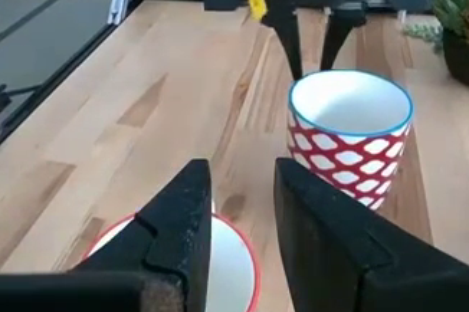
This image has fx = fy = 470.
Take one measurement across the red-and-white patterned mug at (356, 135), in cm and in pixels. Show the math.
Actual size ≈ 7.6 cm
Opposite edges: (290, 112), (401, 151)
Apparent size = √((401 - 290)² + (151 - 112)²) = 118 px
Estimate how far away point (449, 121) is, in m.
0.471
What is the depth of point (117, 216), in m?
0.384
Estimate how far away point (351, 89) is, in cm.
35.0
